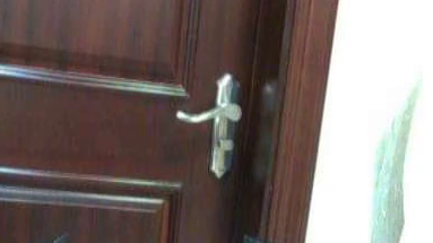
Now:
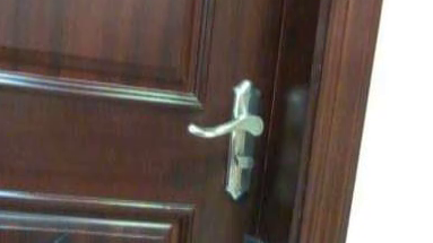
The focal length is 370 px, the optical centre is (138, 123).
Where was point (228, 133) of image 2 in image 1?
[212, 119]
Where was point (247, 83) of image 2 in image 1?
[227, 76]
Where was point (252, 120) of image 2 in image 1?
[232, 108]
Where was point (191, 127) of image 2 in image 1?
[180, 114]
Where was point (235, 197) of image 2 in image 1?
[219, 175]
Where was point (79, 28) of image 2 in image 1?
[83, 29]
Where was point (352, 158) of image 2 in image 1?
[314, 140]
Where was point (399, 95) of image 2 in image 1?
[356, 86]
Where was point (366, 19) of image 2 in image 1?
[325, 22]
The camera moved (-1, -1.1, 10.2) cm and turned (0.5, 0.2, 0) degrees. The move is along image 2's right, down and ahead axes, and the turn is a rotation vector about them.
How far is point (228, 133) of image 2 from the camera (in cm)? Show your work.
Match in image 1: (212, 119)
Lens distortion: small
Corrected for the turn = (212, 119) rotated by (-0.5, -0.2, 0) degrees = (211, 122)
Parallax in x = 211 − 228 = -17 px
Pixels from centre = 211 − 138 = 73 px
Depth = (focal length × move right − pixels from centre × move ahead) ÷ parallax = (370 × (-1) − 73 × 10.2) ÷ (-17) = (-370 − 744.6) ÷ (-17) = -1114.6 ÷ (-17) = 65.6 cm
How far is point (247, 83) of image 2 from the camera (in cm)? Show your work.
Match in image 1: (227, 76)
Lens distortion: small, but non-square pixels can throw off triangulation
Depth by eye ≈ 64.3 cm
